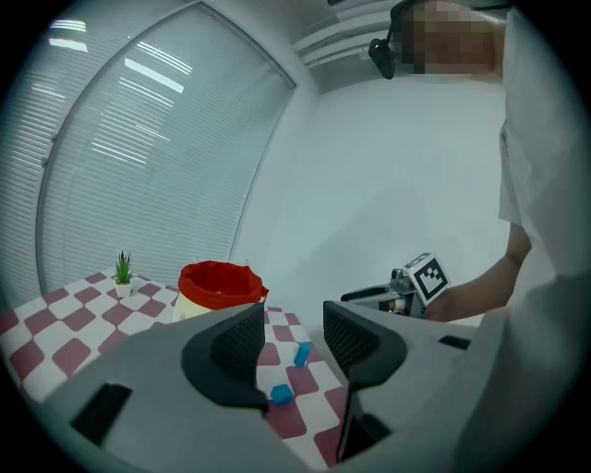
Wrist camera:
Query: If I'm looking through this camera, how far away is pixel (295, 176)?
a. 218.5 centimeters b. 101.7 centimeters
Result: b
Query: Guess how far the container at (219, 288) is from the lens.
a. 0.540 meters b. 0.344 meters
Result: b
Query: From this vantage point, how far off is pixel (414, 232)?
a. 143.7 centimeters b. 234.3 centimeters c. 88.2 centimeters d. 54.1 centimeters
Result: d
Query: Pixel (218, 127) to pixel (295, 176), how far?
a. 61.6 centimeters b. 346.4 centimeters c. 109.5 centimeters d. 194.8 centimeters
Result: a
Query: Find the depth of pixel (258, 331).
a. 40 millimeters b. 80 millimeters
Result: b
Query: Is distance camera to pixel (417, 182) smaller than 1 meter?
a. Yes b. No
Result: a
